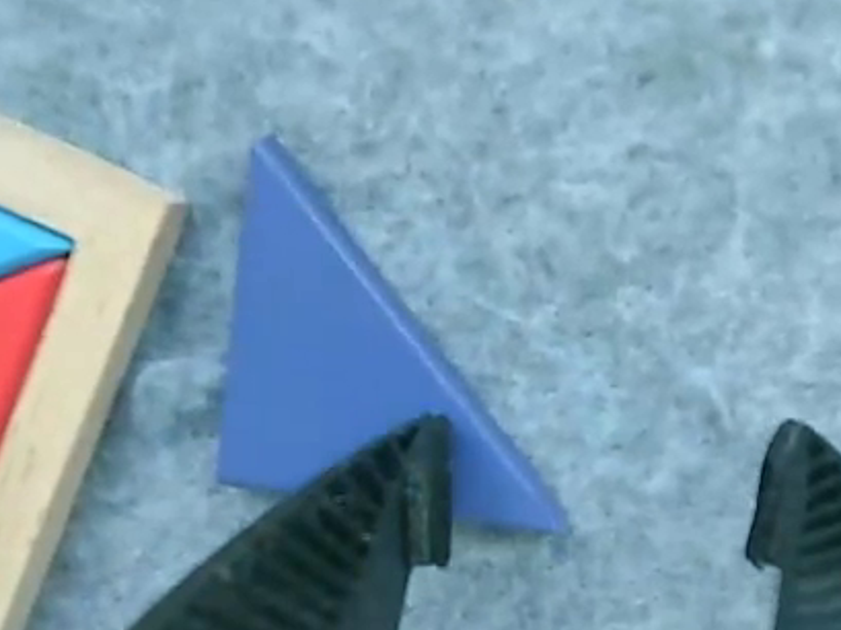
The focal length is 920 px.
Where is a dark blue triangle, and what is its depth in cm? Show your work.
Location: (332, 355)
Opposite edges: (223, 483), (423, 328)
Size in pixels = √((423 − 223)² + (483 − 328)²) = 253 px
True size ≈ 3.6 cm
Depth = focal length × true size / size in pixels = 920 × 3.6 / 253 = 13.1 cm
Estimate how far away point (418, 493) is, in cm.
11.0
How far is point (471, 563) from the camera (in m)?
0.135
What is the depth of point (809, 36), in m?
0.124
